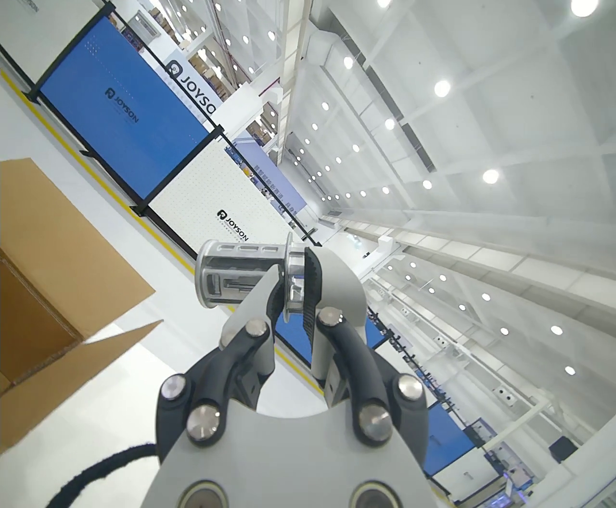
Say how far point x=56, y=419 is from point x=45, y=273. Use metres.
0.229m
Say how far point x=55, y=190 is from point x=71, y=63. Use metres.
0.253m
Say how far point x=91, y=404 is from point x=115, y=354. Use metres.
0.296m
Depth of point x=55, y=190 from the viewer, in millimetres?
344mm
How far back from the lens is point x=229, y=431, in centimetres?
5.5cm
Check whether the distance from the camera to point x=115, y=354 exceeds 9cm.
yep
